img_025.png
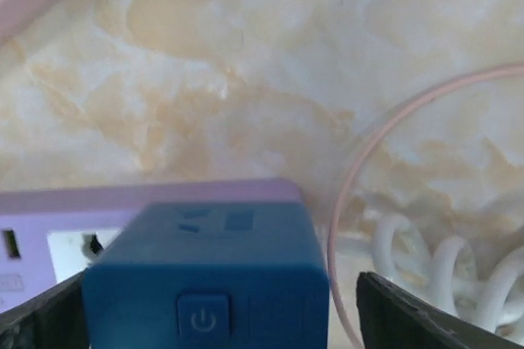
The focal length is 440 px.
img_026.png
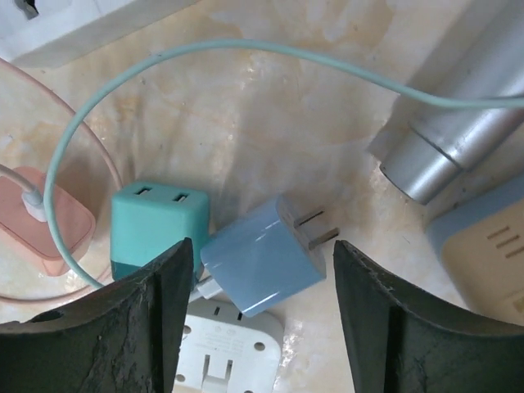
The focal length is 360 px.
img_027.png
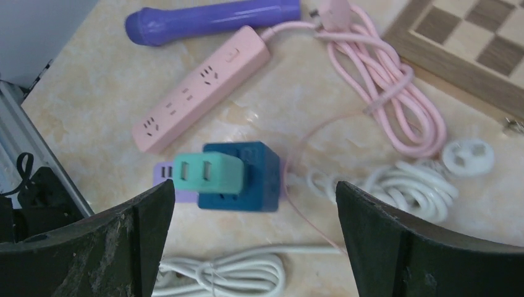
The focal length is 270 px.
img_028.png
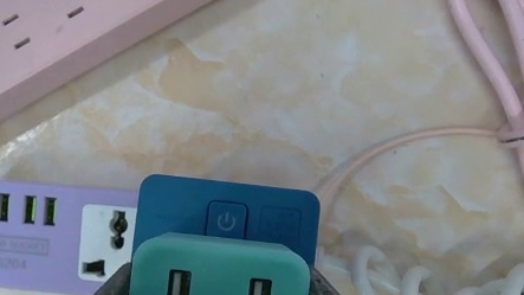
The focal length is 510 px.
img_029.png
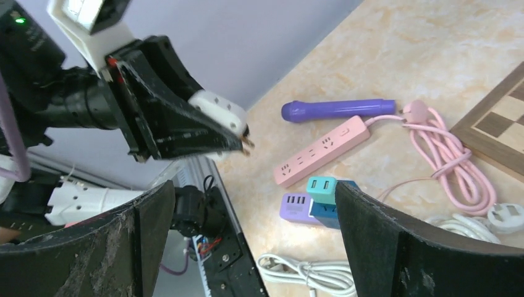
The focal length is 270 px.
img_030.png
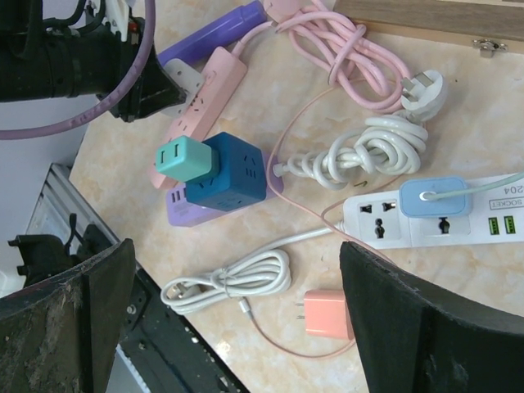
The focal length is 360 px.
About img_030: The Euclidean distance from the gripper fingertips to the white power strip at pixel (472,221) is 208 mm.
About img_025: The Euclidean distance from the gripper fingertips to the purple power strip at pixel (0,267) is 92 mm.
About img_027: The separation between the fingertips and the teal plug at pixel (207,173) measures 48 mm.
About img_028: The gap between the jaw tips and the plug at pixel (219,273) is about 34 mm.
